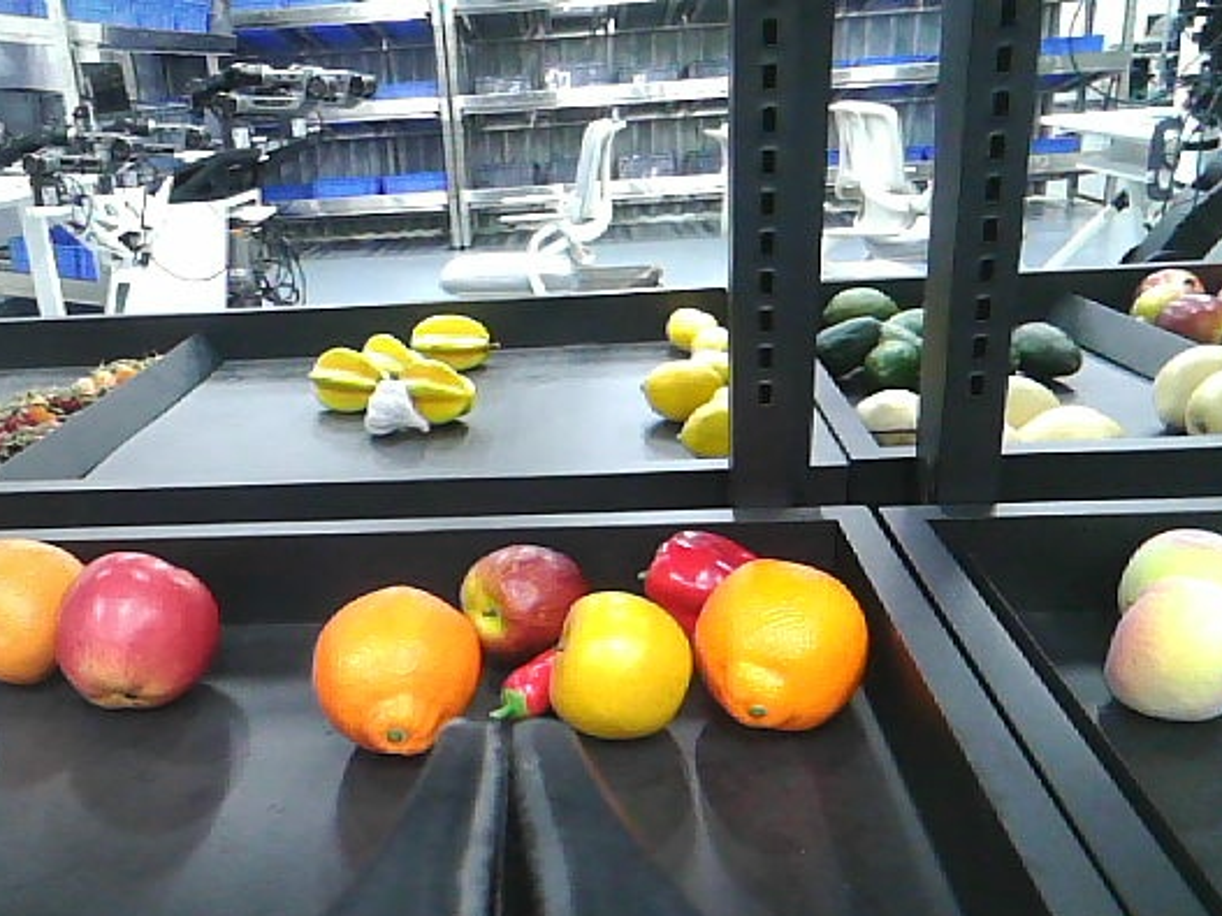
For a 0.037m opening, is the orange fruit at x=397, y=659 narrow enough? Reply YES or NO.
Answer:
NO
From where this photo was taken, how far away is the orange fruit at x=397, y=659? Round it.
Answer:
0.61m
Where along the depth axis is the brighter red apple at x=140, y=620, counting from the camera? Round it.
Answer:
0.67m
